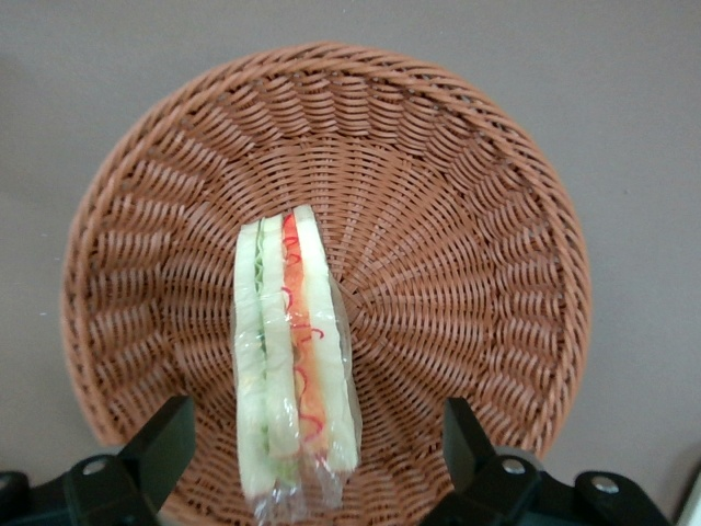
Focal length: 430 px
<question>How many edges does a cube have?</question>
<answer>Twelve</answer>
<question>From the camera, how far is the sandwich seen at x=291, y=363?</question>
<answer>182 millimeters</answer>
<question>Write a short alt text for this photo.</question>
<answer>A wrapped sandwich lies in a round woven basket, with two black gripper fingers at the bottom of the view.</answer>
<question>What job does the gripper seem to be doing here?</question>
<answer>Picking or placing a packaged sandwich</answer>
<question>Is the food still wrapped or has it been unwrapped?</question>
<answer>Still wrapped</answer>
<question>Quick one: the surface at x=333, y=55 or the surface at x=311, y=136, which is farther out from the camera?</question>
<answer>The surface at x=311, y=136</answer>
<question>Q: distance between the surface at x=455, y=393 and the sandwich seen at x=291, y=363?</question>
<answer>145 millimeters</answer>
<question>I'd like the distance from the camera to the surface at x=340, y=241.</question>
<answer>272 millimeters</answer>
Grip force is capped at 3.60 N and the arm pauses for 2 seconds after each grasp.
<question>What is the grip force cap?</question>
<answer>3.60 N</answer>
